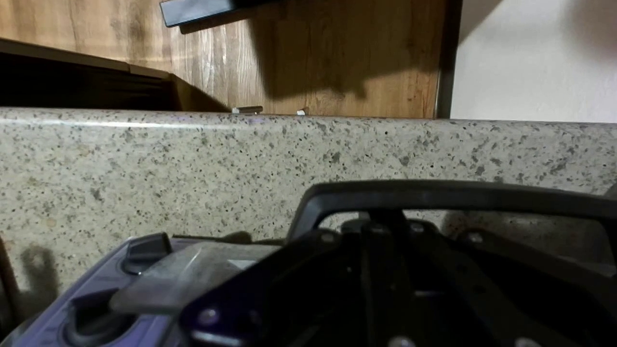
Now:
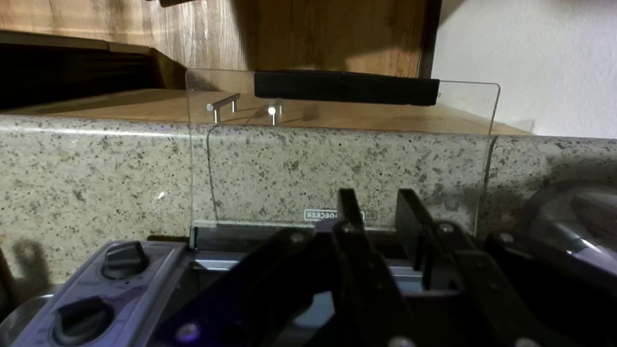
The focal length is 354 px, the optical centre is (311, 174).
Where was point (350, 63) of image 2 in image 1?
[368, 85]
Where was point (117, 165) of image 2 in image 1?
[140, 159]
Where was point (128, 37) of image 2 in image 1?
[148, 64]
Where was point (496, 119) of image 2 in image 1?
hidden
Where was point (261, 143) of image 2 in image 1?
[298, 133]
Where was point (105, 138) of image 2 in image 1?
[128, 129]
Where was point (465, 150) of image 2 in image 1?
[527, 137]
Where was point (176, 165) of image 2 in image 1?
[205, 159]
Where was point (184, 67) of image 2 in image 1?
[202, 92]
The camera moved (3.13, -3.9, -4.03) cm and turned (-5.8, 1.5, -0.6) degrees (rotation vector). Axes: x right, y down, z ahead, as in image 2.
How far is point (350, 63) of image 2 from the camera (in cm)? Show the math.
Match in image 1: (368, 85)
Lens distortion: small
Without the rotation = (368, 85) rotated by (5.8, -1.5, 0.6) degrees = (361, 47)
Shift in y = 47 - 63 = -16 px
Pixels from centre = 47 - 174 = -127 px
Depth = (focal length · move down - pixels from centre · move ahead) / shift = (354 · (-3.9) - (-127) · (-4.03)) / (-16) = (-1380.6 - 511.81) / (-16) = -1892.41 / (-16) = 118.3 cm
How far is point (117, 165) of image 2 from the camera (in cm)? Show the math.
Match in image 1: (140, 159)
Lens distortion: small
Without the rotation = (140, 159) rotated by (5.8, -1.5, 0.6) degrees = (127, 120)
Shift in y = 120 - 165 = -45 px
Pixels from centre = 120 - 174 = -54 px
Depth = (focal length · move down - pixels from centre · move ahead) / shift = (354 · (-3.9) - (-54) · (-4.03)) / (-45) = (-1380.6 - 217.62) / (-45) = -1598.22 / (-45) = 35.5 cm
